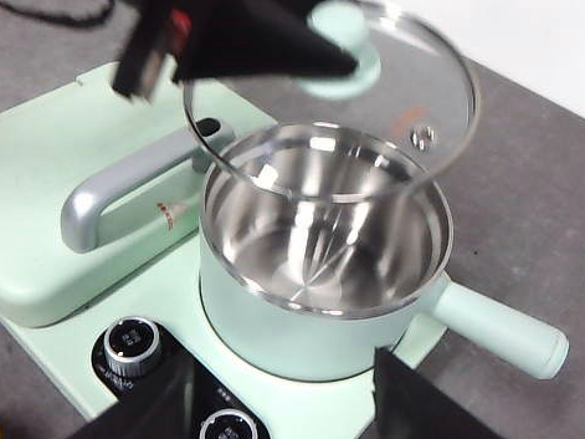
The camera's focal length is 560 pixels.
Determine whether the steamer at <309, 266> is located at a distance greater than 200 mm from the camera. Answer: yep
Estimate the extra distance from the camera to pixel <342, 323> compared with pixel <142, 19>. In millimetres, please. Number only. Answer: 45
Pixel <162, 65> is how far from the camera, in millimetres? Number only. Answer: 273
